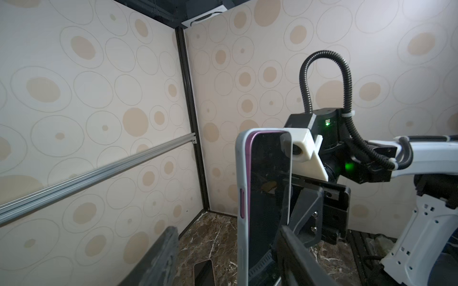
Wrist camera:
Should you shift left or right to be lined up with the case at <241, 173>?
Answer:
right
